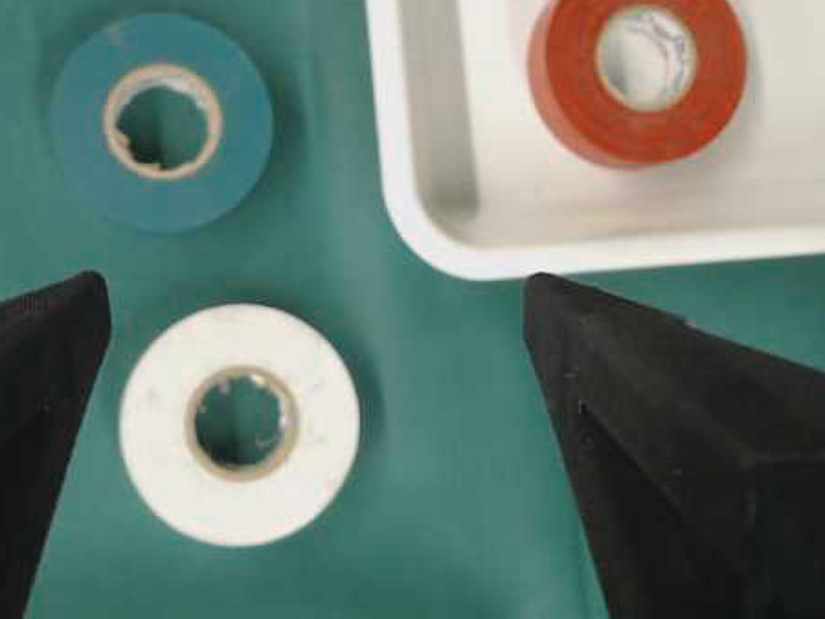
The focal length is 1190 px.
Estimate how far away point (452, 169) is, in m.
0.408
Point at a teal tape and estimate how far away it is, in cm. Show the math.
Location: (136, 54)
Edge pixels: (52, 123), (271, 123)
Size in pixels = 271 - 52 = 219 px
Real size ≈ 6.9 cm
Depth = focal length × real size / size in pixels = 1190 × 6.9 / 219 = 37.5 cm
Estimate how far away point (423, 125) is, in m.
0.406
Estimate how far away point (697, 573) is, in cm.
12.2
